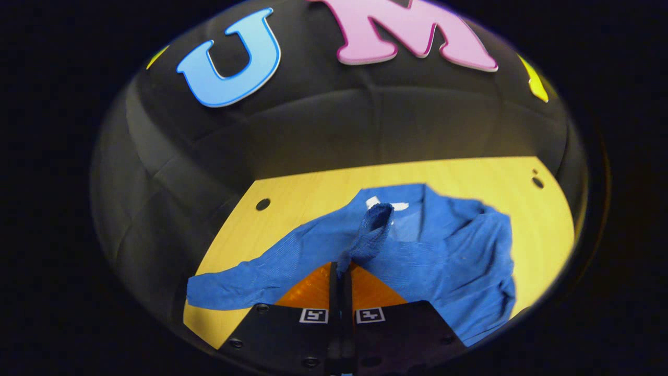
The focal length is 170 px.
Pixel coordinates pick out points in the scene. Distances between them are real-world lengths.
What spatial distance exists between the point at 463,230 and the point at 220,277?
560 mm

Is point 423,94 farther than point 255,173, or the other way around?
point 255,173

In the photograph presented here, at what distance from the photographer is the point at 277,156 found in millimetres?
498

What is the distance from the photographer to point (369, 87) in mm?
282

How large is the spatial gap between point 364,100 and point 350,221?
30.3cm

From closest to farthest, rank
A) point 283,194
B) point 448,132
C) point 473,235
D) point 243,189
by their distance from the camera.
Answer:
1. point 473,235
2. point 448,132
3. point 283,194
4. point 243,189

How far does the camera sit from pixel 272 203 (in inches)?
19.24

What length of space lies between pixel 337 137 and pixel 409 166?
0.738ft

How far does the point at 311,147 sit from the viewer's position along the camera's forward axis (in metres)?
0.45

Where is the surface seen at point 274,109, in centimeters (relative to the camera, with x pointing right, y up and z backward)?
(-15.2, 23.4, -35.1)

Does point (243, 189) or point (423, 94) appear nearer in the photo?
point (423, 94)

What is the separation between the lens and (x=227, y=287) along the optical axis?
27.6 cm

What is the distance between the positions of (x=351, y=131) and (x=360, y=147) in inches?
2.34

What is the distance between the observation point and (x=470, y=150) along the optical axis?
352mm

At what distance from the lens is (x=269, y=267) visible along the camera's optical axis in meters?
0.31

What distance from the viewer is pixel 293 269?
296 millimetres

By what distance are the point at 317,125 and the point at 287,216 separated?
0.28m

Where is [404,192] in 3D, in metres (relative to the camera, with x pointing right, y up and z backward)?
(0.157, -0.001, -0.356)

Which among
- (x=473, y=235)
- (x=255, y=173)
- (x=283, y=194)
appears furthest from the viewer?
(x=255, y=173)

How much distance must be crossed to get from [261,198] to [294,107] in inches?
13.73

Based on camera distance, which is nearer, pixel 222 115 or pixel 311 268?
pixel 311 268

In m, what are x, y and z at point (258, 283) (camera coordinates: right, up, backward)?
(-0.164, -0.221, -0.279)

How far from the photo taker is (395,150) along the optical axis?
1.378 feet
